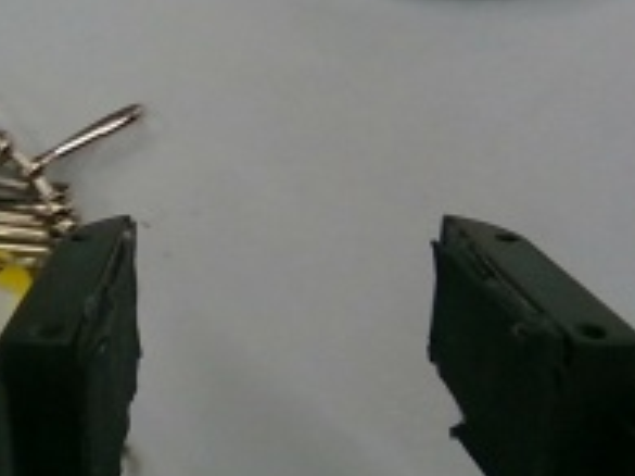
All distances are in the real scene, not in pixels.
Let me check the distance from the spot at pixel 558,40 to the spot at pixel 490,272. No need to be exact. 15cm
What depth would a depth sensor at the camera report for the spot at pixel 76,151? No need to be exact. 19cm
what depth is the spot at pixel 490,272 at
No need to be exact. 9cm
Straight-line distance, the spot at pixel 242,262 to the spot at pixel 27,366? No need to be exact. 11cm
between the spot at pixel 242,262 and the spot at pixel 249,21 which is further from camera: The spot at pixel 249,21
